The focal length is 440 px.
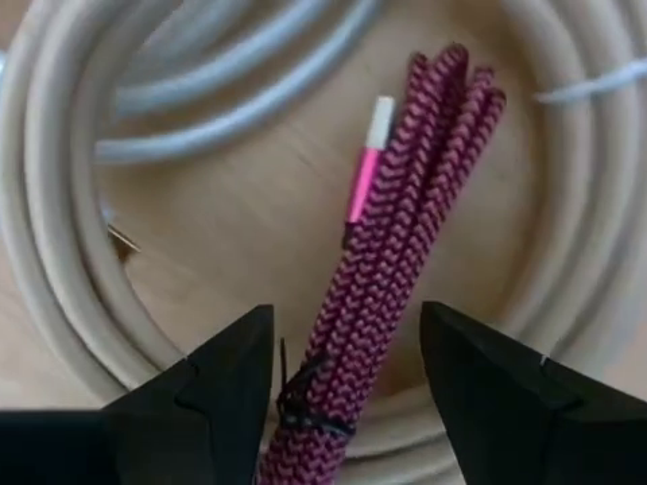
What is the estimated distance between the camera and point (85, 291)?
96 millimetres

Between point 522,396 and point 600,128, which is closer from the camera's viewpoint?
point 522,396

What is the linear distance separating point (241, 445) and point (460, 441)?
4.3cm

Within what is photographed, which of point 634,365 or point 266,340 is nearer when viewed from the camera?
point 266,340

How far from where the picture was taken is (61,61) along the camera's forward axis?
8.8cm

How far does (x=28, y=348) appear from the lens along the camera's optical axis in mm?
128

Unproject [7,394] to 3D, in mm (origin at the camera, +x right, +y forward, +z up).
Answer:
(-101, 132, -48)

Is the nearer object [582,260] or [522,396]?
[522,396]

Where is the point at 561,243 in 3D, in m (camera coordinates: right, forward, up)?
(0.057, 0.107, 0.000)

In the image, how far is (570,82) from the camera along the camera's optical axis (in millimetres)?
100

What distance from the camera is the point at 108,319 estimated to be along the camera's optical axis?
98mm

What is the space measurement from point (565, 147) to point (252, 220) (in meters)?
0.08

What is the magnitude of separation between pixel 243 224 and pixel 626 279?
95mm

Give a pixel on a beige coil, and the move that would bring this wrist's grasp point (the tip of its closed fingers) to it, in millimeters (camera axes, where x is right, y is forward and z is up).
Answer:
[46, 256], offset (-66, -17, 16)

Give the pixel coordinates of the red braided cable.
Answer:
[390, 256]

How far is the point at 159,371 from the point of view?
0.332 feet

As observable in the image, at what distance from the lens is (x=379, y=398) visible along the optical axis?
0.12 meters

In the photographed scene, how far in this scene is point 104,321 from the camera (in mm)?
98

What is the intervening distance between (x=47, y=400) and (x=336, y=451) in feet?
0.31
